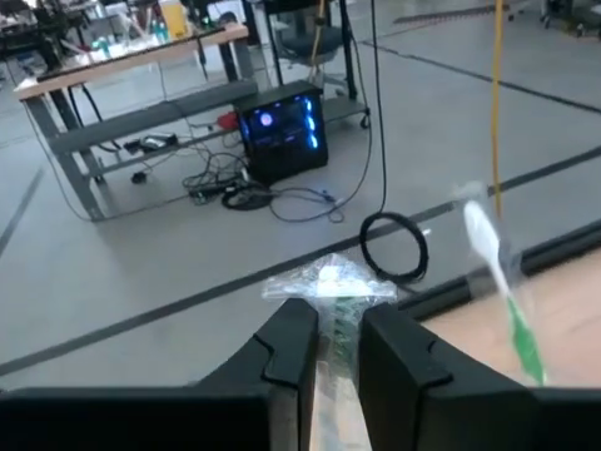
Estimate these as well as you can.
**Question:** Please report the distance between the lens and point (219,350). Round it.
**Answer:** Point (219,350) sits about 148 cm away.

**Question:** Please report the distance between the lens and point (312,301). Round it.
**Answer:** Point (312,301) sits about 10 cm away.

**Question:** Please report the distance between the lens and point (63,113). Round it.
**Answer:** Point (63,113) sits about 240 cm away.

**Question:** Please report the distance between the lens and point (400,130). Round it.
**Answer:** Point (400,130) sits about 271 cm away.

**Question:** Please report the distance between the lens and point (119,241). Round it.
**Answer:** Point (119,241) sits about 221 cm away.

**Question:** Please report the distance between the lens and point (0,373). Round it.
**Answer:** Point (0,373) sits about 156 cm away.

